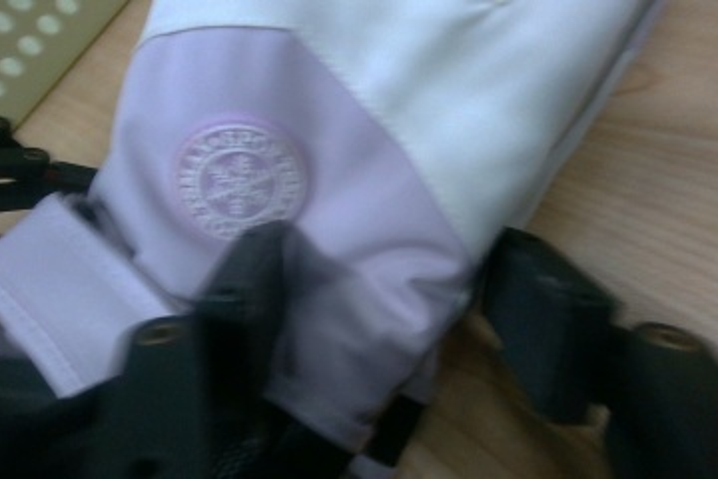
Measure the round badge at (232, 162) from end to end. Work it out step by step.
Physical span: about 2.2 cm
Endpoints: (219, 126), (256, 223)
Span in the image = sqrt((256 - 219)^2 + (223 - 126)^2) = 104 px
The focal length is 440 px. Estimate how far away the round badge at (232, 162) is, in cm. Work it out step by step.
Depth = focal length * physical span / span in the image = 440 * 2.2 / 104 = 9.3 cm
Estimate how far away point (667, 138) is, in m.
0.12
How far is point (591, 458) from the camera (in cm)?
9.4
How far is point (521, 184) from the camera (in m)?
0.09
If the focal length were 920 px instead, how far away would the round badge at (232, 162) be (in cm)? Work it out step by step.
Depth = focal length * physical span / span in the image = 920 * 2.2 / 104 = 19.5 cm
